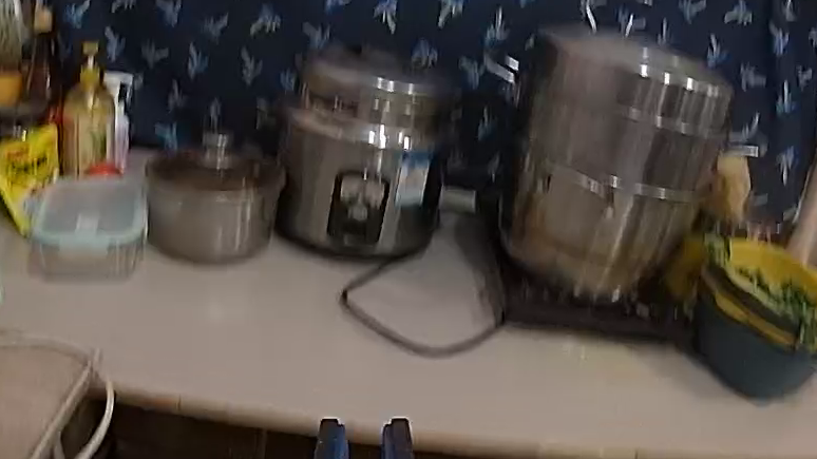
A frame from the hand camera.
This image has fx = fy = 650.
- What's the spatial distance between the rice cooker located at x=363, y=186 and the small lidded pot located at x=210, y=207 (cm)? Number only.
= 19.8
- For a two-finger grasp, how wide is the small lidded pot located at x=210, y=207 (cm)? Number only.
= 16.8
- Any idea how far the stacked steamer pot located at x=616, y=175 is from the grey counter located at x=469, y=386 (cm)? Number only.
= 30.2
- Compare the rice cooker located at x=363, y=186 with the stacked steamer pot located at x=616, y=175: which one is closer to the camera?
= stacked steamer pot
